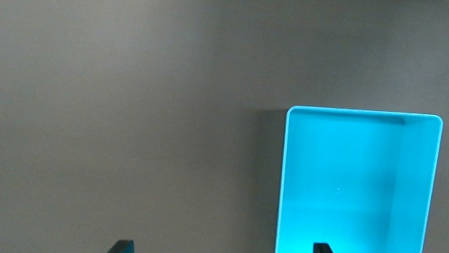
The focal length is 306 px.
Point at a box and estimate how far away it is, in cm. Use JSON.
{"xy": [355, 200], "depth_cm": 58.9}
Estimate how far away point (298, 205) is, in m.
0.593
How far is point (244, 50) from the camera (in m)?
0.551
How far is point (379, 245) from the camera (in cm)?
60.0
